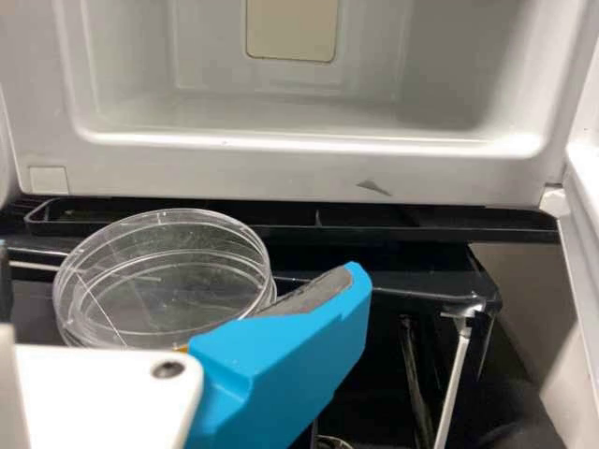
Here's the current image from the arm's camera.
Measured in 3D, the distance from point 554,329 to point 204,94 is 41.2 cm.
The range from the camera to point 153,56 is 39.1 cm.
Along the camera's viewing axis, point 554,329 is 32.6 cm out.
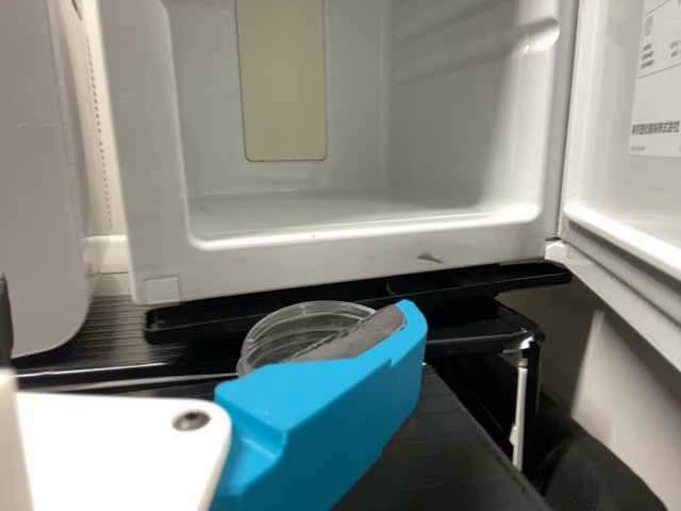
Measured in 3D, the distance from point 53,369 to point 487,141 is 38.3 cm.
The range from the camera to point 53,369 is 30.9 cm.
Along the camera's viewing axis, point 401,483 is 19.6 cm out.
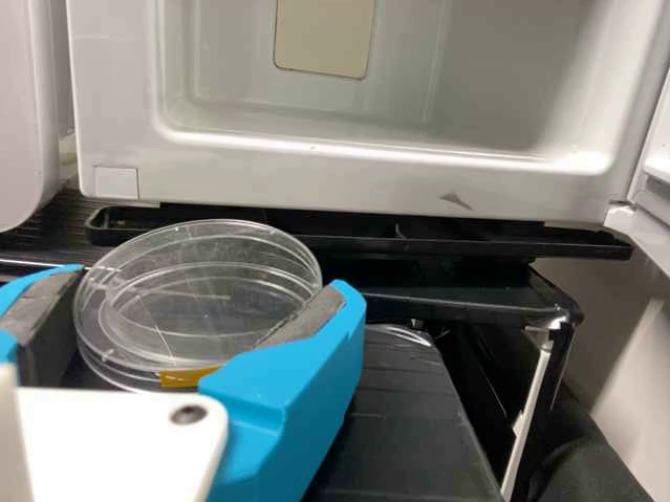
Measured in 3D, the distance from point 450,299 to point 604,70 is 17.7 cm.
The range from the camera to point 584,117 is 31.5 cm.
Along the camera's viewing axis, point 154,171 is 23.6 cm out.
